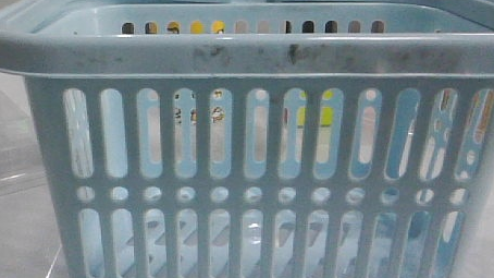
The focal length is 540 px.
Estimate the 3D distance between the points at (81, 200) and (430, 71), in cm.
19.6
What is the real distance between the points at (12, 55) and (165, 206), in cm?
11.6
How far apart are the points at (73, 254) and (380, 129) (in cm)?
19.4
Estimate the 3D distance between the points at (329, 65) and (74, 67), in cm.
11.8
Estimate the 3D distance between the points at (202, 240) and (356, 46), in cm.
14.2
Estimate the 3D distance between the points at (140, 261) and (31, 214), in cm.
17.7
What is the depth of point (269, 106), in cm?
27.7
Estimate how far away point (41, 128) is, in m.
0.294
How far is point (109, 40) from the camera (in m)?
0.246
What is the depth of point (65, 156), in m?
0.295
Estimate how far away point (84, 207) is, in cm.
30.9
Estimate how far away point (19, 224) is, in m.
0.448
